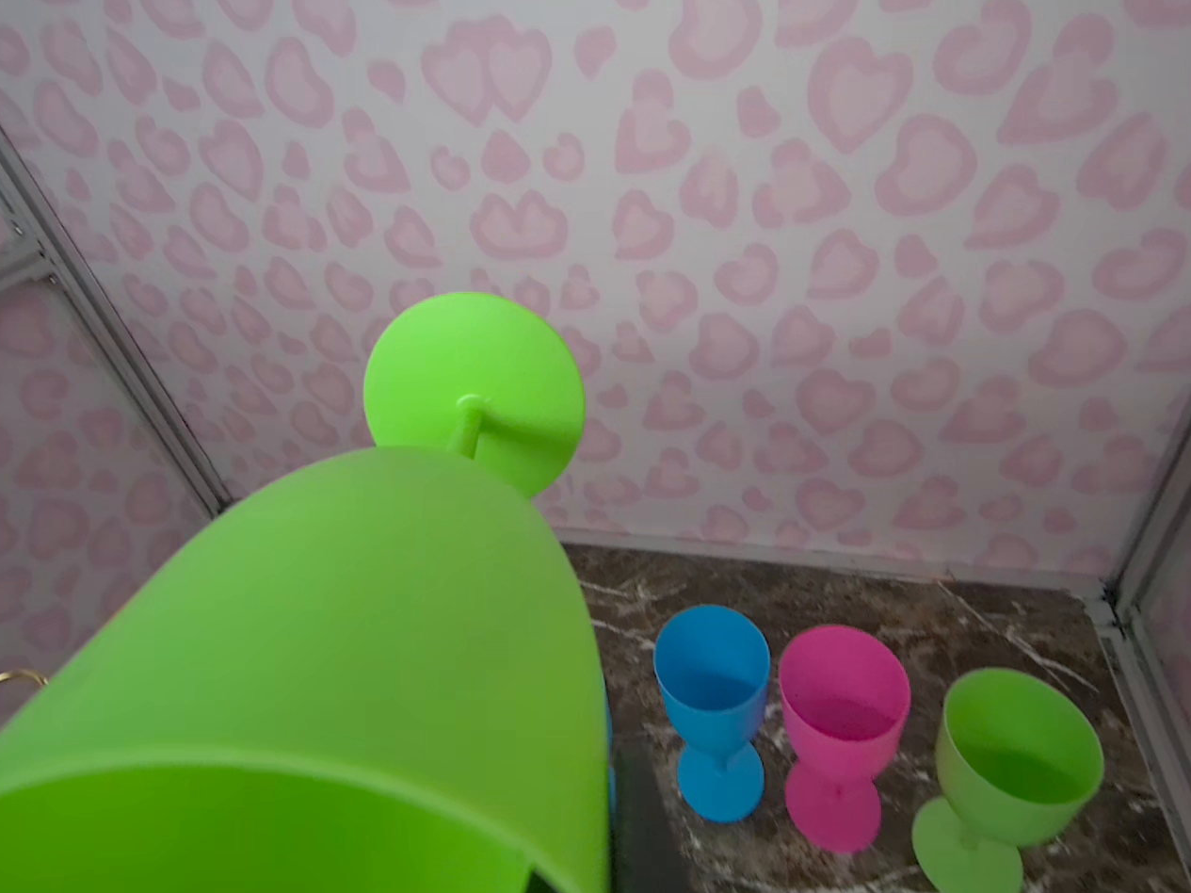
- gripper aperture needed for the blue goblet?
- My estimate is 6.6 centimeters.
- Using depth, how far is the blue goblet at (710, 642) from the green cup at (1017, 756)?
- Approximately 21.4 centimeters.
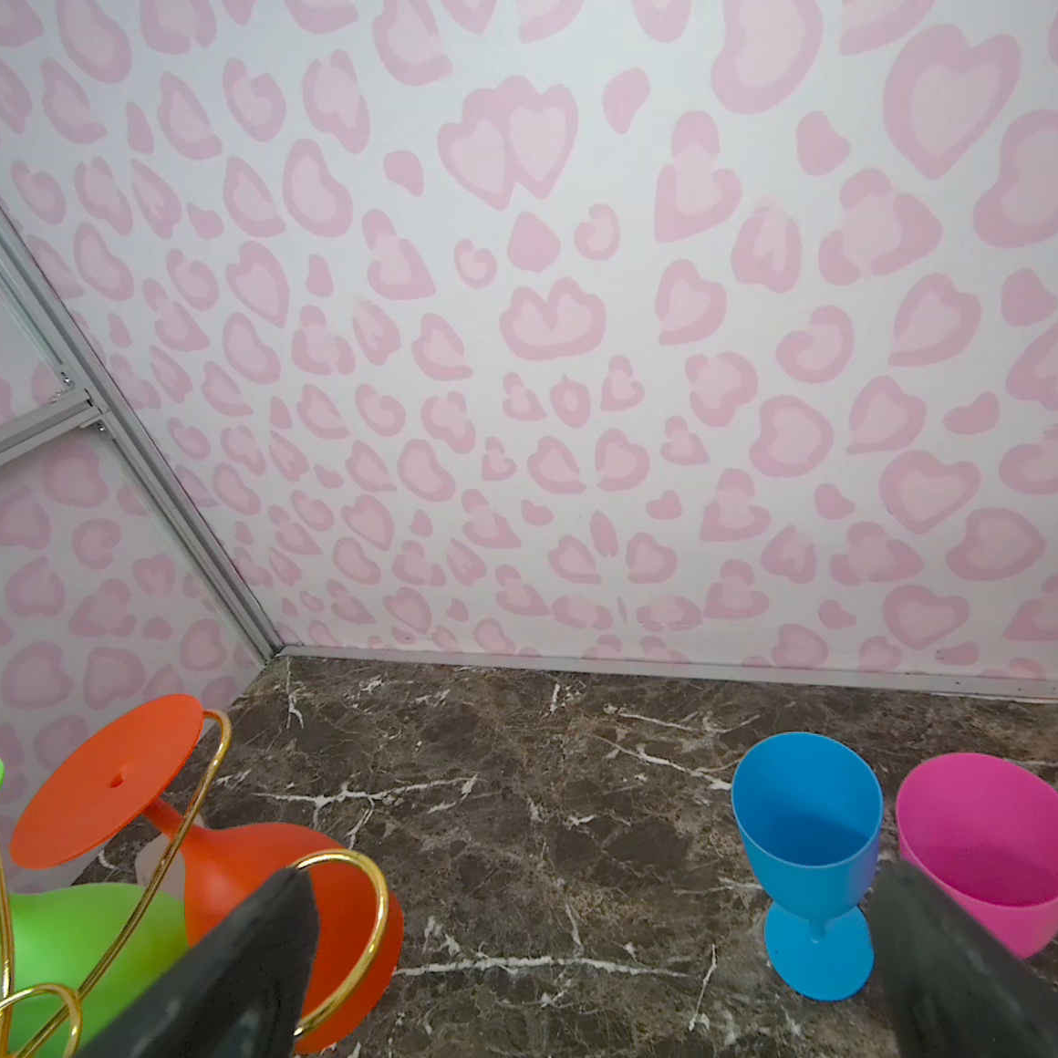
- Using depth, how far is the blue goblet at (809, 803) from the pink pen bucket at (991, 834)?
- Approximately 10.1 centimeters.
